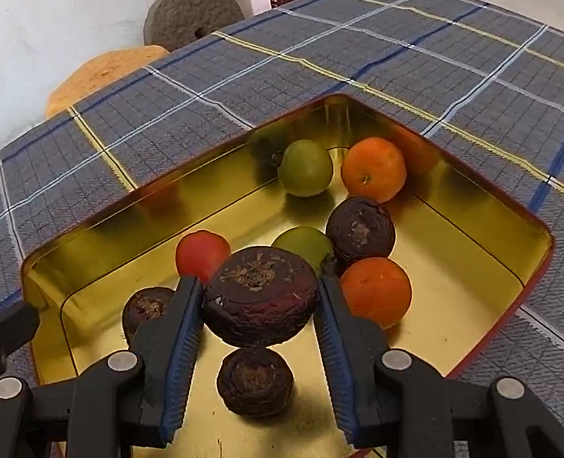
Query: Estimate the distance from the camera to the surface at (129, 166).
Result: 12.2 inches
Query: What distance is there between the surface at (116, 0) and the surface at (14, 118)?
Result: 25.5 inches
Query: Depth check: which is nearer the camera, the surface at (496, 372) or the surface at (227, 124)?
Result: the surface at (496, 372)
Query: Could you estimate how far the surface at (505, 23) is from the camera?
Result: 16.4 inches
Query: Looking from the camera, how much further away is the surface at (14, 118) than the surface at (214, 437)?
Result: 44.4 inches
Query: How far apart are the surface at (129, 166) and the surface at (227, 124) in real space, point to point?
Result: 3.6 inches
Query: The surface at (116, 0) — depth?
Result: 50.4 inches
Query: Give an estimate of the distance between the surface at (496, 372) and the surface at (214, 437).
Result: 5.5 inches
